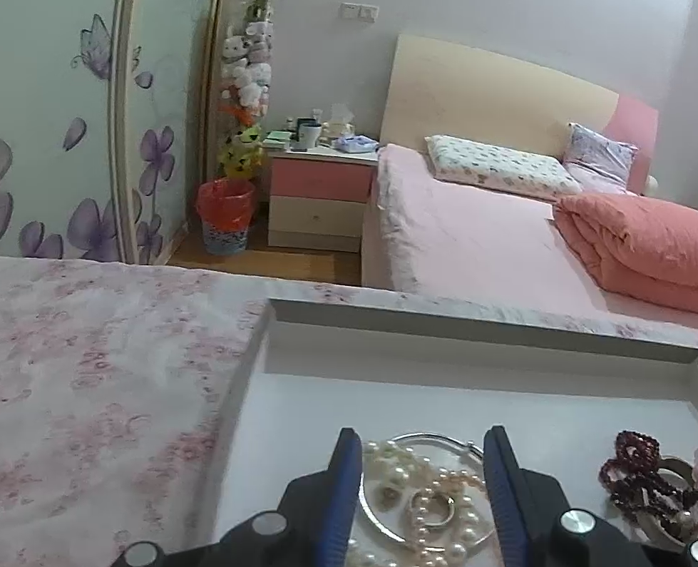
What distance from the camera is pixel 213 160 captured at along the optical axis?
2.090m

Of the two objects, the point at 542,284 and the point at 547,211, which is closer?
the point at 542,284

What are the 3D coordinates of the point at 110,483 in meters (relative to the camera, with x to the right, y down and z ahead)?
(-0.117, 0.088, 0.169)

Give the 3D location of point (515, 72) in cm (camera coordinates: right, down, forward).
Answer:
(76.2, -105.9, 185.6)

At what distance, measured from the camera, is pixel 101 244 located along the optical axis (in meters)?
1.292

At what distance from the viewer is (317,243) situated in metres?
2.007

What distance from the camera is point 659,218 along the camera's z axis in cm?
105.4

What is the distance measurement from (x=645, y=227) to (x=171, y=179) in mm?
1801

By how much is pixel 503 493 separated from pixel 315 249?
1966 mm

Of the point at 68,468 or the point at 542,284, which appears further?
the point at 542,284

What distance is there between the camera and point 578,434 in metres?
0.219

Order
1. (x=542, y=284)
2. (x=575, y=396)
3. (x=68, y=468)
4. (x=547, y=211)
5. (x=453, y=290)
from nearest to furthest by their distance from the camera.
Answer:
(x=68, y=468) < (x=575, y=396) < (x=453, y=290) < (x=542, y=284) < (x=547, y=211)

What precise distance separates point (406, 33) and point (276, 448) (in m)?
2.104

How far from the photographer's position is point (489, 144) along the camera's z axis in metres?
2.023

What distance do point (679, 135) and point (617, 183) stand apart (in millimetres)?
692

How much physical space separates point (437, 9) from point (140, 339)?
2101mm

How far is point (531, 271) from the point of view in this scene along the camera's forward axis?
3.679ft

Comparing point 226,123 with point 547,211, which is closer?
point 547,211

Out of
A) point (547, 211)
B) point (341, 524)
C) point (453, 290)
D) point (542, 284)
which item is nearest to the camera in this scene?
point (341, 524)

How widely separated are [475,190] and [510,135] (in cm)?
58.5

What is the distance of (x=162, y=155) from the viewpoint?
5.379 ft

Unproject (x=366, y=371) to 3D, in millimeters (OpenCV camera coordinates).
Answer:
(10, 51, 251)

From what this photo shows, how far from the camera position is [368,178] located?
1.844 meters
